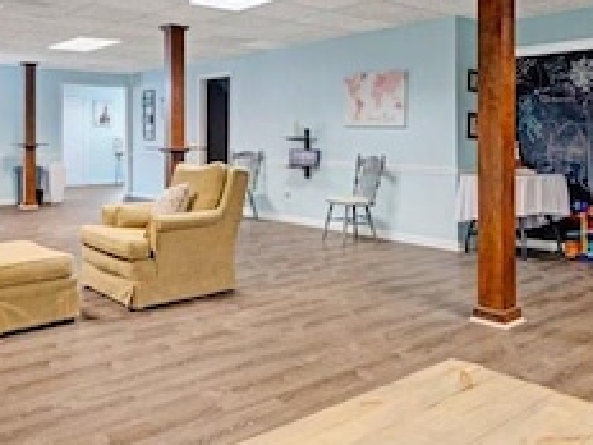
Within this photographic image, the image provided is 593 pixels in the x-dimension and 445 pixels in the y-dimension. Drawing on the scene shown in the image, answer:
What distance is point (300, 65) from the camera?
27.6 ft

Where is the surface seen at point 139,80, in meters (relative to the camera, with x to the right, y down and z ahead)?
(-3.12, -2.85, 12.19)

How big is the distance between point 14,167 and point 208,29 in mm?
5456

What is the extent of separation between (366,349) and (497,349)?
0.72 metres

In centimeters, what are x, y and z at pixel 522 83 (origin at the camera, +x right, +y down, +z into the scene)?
(248, -157, 692)

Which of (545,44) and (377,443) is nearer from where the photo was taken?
(377,443)

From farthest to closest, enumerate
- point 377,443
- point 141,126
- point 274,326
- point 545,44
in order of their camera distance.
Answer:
point 141,126 → point 545,44 → point 274,326 → point 377,443

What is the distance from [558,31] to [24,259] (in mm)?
5564

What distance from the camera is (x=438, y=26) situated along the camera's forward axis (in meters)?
6.68

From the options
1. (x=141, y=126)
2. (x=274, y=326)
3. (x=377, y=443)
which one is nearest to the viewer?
(x=377, y=443)

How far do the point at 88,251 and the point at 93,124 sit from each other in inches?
399

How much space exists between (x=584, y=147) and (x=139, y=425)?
18.1ft

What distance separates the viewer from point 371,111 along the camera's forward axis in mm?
7442

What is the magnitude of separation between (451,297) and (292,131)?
4471 millimetres

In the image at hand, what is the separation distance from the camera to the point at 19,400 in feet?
9.28

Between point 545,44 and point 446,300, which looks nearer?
point 446,300

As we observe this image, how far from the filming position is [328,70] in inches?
315

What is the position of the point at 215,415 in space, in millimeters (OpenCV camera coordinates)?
(-340, 784, 2690)

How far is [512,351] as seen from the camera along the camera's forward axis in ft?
11.6

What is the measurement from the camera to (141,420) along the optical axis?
2646mm

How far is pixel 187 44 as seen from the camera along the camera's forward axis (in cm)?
827

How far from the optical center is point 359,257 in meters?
6.35
